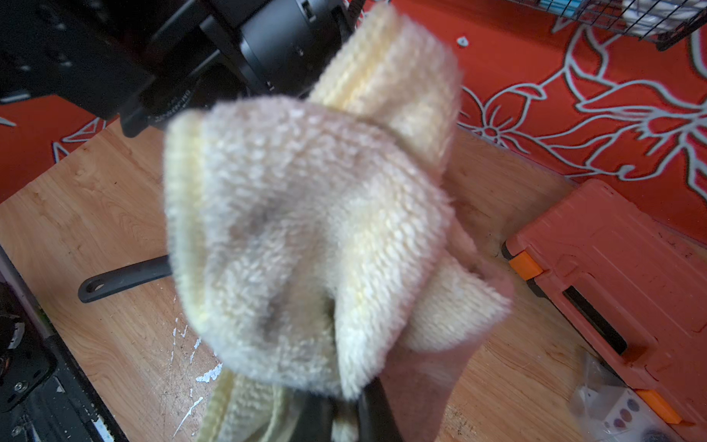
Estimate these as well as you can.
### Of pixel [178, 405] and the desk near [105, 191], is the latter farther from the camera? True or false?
true

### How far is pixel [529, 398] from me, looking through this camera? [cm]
35.1 centimeters

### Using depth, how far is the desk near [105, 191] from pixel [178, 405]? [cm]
41.2 centimeters

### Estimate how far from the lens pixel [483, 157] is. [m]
0.515 meters

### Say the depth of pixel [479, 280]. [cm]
7.5 centimeters

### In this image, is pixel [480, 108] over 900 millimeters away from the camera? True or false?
false

